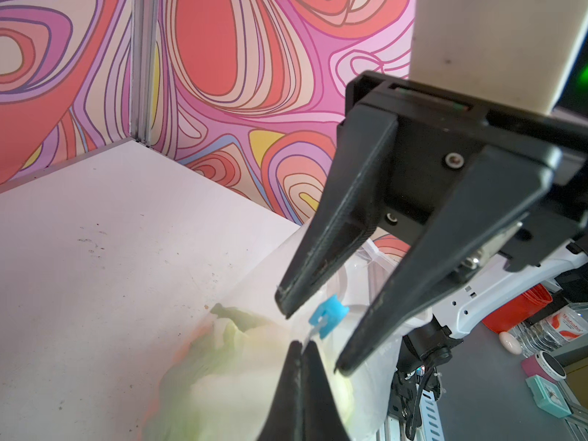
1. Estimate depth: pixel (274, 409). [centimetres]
About 6.4 cm.
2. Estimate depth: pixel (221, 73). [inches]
About 23.2 in.
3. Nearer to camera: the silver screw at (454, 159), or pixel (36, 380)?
That would be the silver screw at (454, 159).
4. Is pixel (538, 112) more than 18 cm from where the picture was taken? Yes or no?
No.
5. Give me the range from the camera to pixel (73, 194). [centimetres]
About 47.4 cm from the camera.
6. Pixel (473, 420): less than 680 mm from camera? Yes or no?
Yes.
